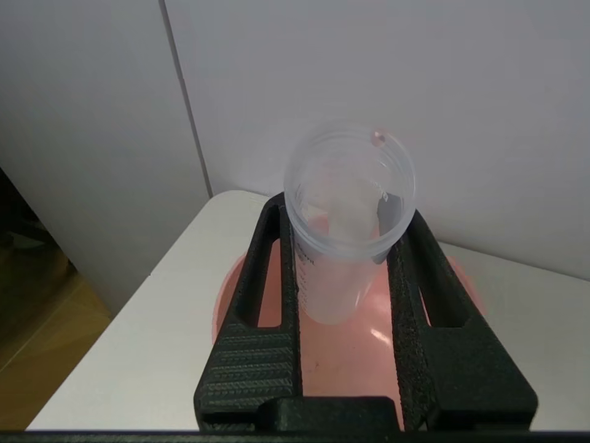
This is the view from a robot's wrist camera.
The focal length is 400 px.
depth to the surface at (367, 107) = 0.285 m.
nearer the camera, the surface at (522, 279) or the surface at (584, 362) = The surface at (584, 362).
estimated 3D distance, the surface at (522, 279) to the surface at (246, 69) = 0.278 m.
